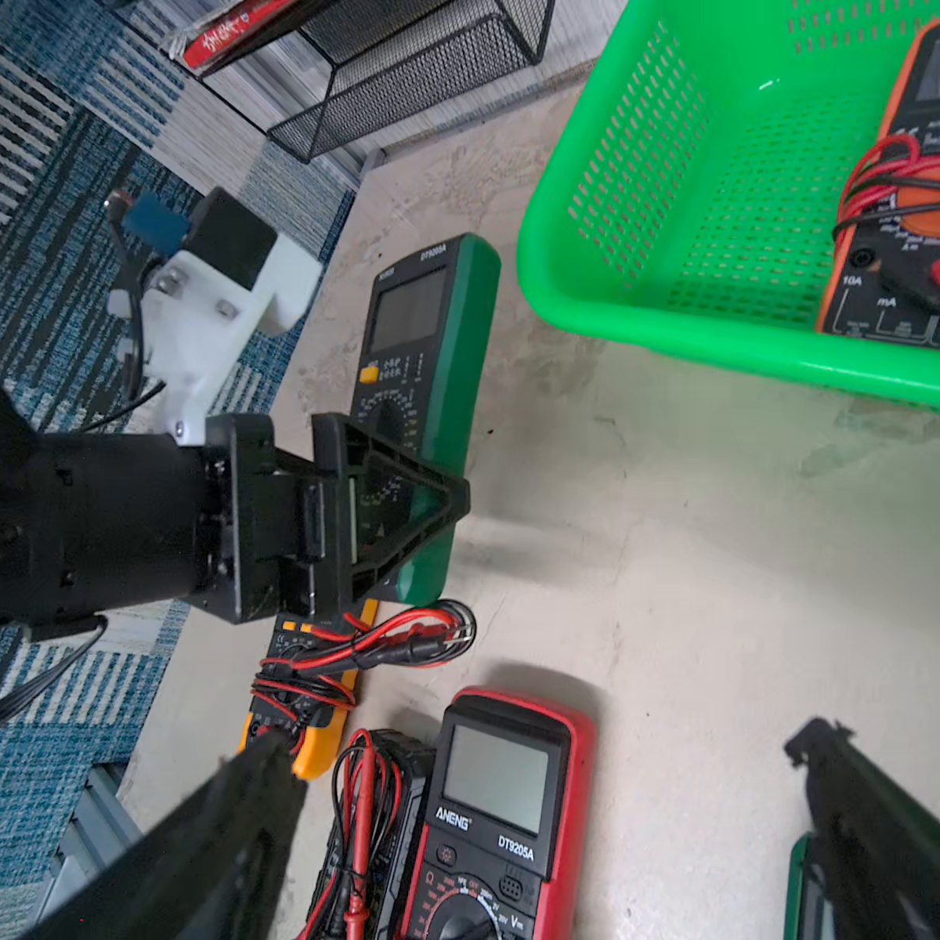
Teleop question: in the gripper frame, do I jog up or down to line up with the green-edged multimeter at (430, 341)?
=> Move the gripper up.
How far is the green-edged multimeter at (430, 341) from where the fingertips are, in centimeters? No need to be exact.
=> 19 centimeters from the fingertips.
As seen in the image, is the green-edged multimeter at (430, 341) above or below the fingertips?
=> The green-edged multimeter at (430, 341) appears above the fingertips in the image.
